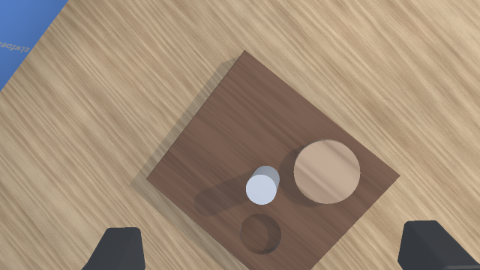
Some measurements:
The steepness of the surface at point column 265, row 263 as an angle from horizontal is 0 degrees.
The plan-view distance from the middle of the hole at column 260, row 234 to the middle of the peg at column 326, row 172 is 5.1 cm.
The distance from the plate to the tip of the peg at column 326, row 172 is 0.6 cm.
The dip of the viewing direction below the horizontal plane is 78 degrees.
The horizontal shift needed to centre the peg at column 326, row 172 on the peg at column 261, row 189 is 3.2 cm.
